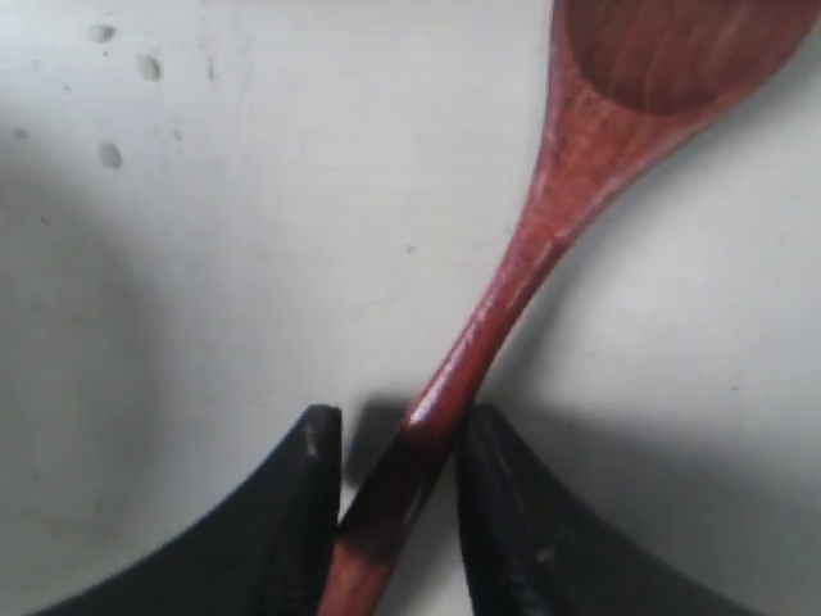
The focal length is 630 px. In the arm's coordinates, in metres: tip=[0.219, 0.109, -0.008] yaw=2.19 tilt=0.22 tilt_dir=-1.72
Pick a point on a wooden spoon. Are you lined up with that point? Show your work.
Wooden spoon: pixel (645, 71)
Going straight down, the gripper lands at: (406, 450)
Offset right in the image ≈ 0.037 m
Offset up in the image ≈ 0.069 m
Image right, in the arm's axes = (cos(yaw), sin(yaw)) = (cos(2.19), sin(2.19)) = (-0.580, 0.814)
Image up, in the arm's axes = (-sin(yaw), cos(yaw)) = (-0.814, -0.580)
Move = offset right · image right + offset up · image up = 0.037 · (-0.580, 0.814) + 0.069 · (-0.814, -0.580) = (-0.078, -0.010) m
Goal = tip + move = (0.219, 0.109) + (-0.078, -0.010) = (0.141, 0.099) m
Distance to move = √((-0.078)² + (-0.010)²) = 0.079 m
Lined up (within 0.02 m)? 0.079 ≥ 0.02, so no
